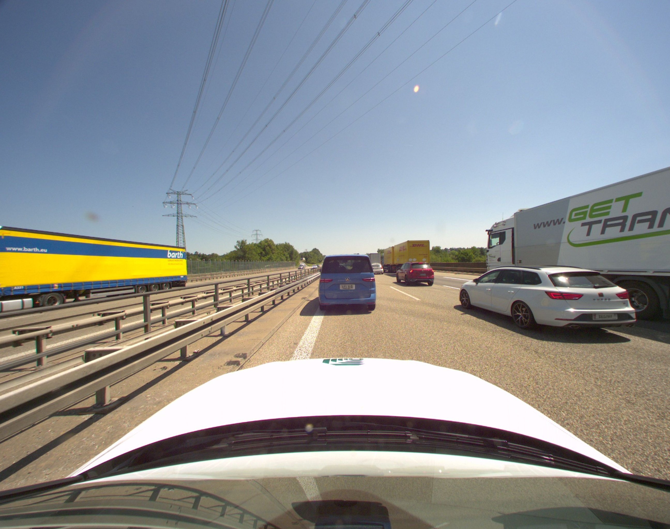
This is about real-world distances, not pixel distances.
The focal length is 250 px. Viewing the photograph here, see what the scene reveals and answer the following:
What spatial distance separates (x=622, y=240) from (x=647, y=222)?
73cm

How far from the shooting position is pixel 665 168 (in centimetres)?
579

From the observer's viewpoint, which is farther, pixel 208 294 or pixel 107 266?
pixel 107 266

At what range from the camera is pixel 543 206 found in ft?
30.8

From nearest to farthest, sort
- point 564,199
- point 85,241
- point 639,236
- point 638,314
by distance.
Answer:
point 638,314, point 639,236, point 564,199, point 85,241

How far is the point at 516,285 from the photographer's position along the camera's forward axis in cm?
604

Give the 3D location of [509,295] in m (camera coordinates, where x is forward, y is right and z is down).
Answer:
(6.17, 4.17, 0.80)

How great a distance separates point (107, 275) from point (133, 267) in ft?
7.07

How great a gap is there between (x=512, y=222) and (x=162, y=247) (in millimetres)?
25202

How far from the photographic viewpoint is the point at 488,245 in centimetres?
1284

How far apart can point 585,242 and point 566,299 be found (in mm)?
4492

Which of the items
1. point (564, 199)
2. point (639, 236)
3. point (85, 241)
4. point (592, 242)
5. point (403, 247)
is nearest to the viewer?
point (639, 236)

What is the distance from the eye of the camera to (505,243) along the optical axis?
1145cm

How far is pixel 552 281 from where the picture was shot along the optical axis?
17.1 feet

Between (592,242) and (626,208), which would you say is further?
(592,242)

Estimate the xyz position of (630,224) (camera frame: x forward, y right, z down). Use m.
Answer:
(6.52, 7.58, -0.98)

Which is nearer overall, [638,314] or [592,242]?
[638,314]

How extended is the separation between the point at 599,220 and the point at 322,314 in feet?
28.3

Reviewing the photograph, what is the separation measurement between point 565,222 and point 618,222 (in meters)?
1.51

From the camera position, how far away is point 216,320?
4442 mm

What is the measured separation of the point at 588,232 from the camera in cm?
765

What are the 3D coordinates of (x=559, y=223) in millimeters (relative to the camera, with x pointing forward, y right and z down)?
(8606, 7545, -1326)

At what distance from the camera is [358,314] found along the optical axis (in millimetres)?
7633
